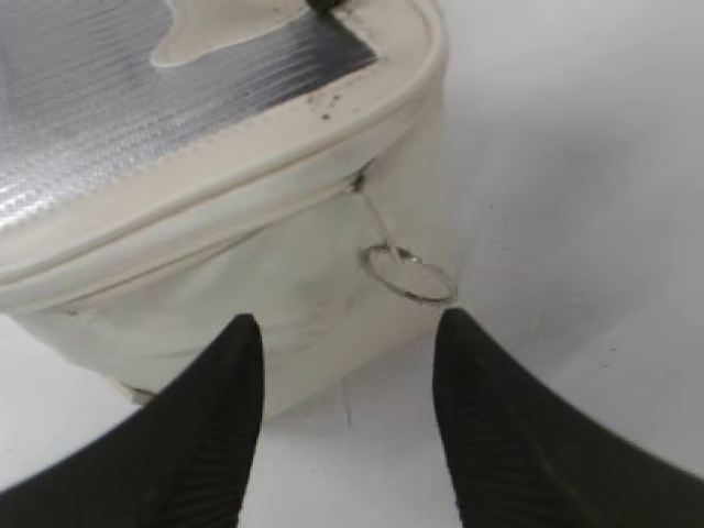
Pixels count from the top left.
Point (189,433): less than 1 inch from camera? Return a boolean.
False
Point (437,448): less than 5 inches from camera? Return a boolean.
False
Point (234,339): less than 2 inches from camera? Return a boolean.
False
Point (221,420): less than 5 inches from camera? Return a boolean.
True
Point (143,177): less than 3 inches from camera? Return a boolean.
False
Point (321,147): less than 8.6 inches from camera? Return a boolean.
True
